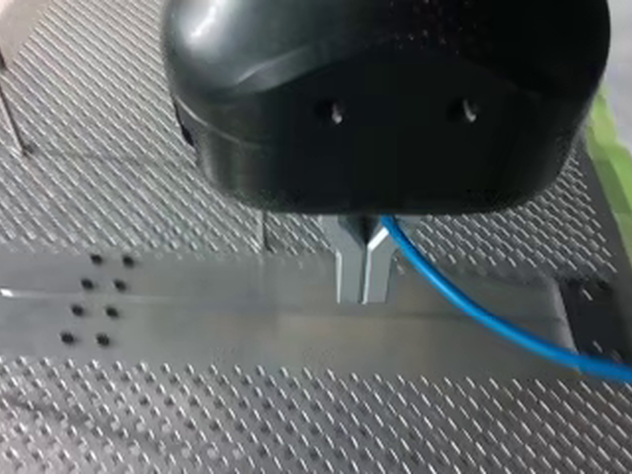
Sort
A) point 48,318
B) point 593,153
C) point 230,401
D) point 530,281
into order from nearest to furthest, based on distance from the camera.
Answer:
point 230,401
point 48,318
point 530,281
point 593,153

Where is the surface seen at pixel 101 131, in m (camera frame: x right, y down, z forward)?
(-0.251, -0.124, 0.710)

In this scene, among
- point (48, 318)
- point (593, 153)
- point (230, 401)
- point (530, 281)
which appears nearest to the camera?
point (230, 401)

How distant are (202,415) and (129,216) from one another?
241mm

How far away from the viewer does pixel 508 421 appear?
19.32 inches

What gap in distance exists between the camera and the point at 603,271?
602 mm

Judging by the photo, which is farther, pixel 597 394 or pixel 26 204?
pixel 26 204

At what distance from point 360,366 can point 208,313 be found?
0.147 meters

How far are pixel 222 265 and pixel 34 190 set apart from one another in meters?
0.227

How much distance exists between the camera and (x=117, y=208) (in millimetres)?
631

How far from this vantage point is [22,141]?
0.677 metres

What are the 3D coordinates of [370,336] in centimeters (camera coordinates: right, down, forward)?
(4.9, 9.0, 54.0)

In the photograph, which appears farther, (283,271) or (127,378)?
(283,271)

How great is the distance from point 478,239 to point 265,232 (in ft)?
0.725

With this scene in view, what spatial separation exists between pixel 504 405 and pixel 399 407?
0.089 m

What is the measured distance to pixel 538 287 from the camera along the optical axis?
58.6cm

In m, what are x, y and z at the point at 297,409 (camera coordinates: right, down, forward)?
(-0.015, 0.142, 0.490)

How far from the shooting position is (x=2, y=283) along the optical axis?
1.833 ft

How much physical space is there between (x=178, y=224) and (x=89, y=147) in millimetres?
164

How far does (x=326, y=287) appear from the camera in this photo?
57.4 centimetres

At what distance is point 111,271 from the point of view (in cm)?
57.5

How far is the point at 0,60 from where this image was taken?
592 millimetres
